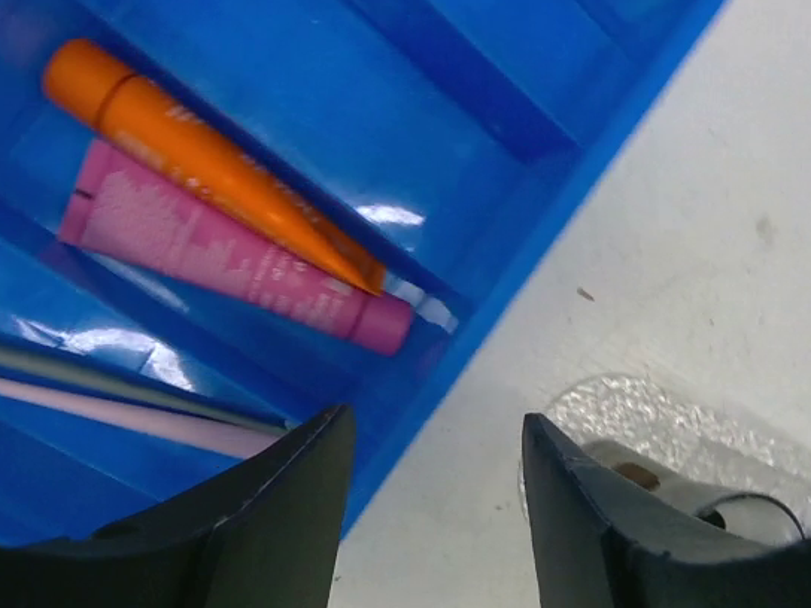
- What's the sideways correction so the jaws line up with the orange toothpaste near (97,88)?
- 5.2in left
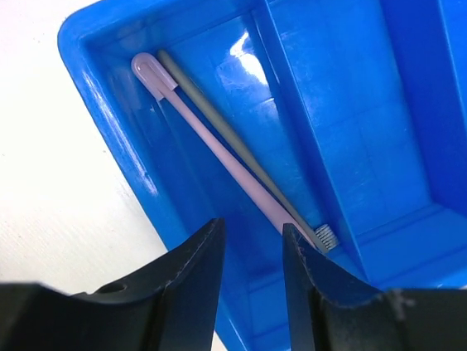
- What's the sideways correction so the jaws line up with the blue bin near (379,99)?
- 3.4in right
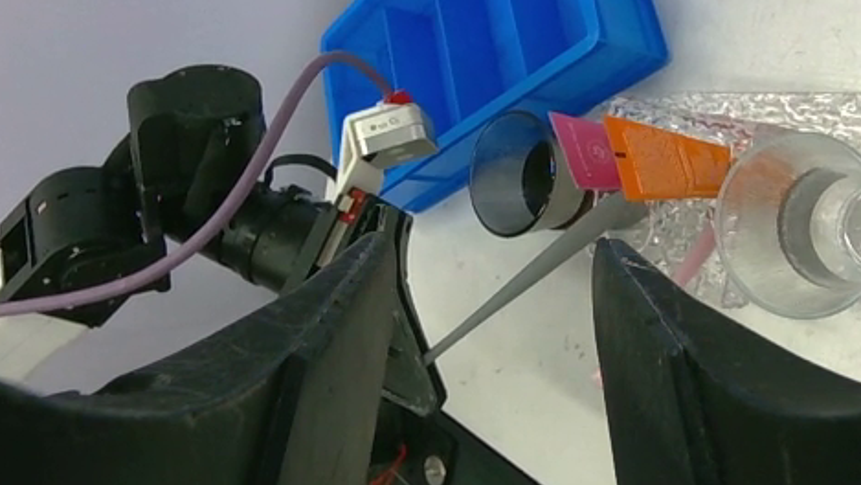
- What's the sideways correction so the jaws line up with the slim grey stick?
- 2.9in right
